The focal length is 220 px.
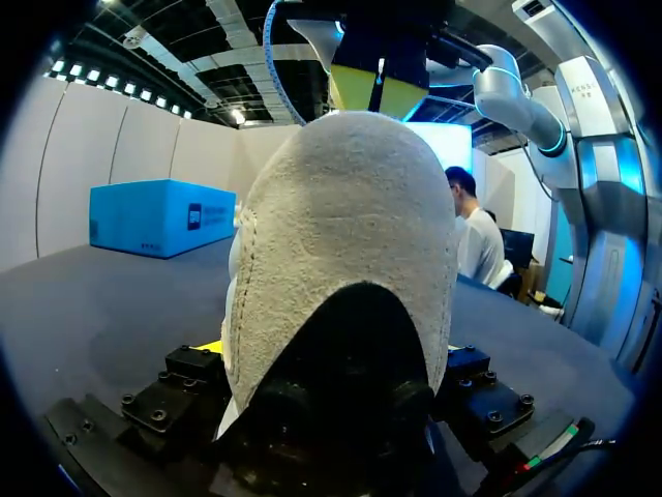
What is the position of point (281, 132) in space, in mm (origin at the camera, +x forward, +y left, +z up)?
(2281, 562, 1446)

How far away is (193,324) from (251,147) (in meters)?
2.756

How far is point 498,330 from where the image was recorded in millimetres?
187

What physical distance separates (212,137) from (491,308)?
2931 millimetres

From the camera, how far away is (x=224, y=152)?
93.04 inches

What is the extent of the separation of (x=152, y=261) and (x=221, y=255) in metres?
0.147

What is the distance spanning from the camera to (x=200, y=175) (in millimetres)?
2182

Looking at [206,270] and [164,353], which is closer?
[164,353]

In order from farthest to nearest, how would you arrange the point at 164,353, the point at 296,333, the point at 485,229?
1. the point at 485,229
2. the point at 164,353
3. the point at 296,333

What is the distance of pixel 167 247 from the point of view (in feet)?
1.027

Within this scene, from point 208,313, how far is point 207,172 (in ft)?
8.853

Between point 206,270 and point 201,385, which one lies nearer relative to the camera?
point 201,385

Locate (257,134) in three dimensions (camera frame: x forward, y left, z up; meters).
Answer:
(2.341, 0.900, 1.491)

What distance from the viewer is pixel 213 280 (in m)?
0.263

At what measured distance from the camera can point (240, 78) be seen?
3.434 meters

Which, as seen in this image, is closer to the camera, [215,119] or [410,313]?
[410,313]

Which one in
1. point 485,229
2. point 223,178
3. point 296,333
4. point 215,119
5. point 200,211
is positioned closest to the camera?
point 296,333

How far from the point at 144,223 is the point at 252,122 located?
5.990 metres

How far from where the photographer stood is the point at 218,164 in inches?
92.35

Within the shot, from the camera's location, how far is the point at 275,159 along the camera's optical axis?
0.201 ft

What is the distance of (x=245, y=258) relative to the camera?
56mm

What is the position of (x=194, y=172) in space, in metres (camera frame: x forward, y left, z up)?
(2.107, 1.583, 0.958)

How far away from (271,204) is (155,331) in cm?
15.8
